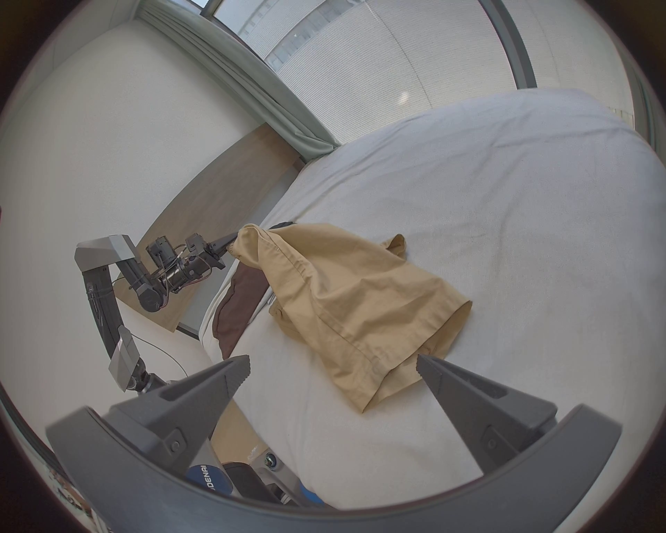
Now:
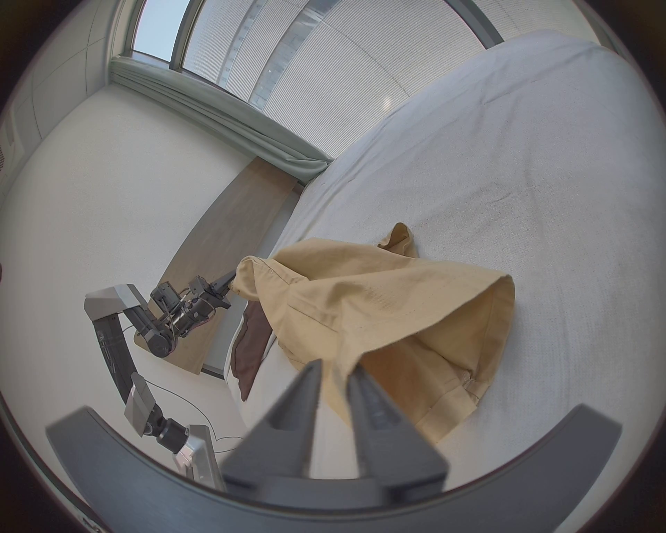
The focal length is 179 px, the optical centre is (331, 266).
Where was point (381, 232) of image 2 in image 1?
[379, 234]
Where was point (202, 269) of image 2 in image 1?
[191, 226]
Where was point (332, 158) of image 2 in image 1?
[339, 143]
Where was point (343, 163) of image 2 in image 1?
[350, 153]
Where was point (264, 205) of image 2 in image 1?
[262, 174]
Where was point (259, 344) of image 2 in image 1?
[247, 309]
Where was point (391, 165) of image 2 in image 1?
[397, 173]
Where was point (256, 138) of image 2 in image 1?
[269, 105]
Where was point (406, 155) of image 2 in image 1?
[413, 169]
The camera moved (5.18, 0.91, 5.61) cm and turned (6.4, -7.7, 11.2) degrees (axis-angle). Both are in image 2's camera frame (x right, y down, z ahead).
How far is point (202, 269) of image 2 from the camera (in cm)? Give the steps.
Same point in image 1: (191, 226)
Lens distortion: too large to triangulate
Depth ≈ 85.3 cm
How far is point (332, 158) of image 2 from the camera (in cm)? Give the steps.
Same point in image 1: (339, 143)
Lens distortion: too large to triangulate
Depth ≈ 119.8 cm
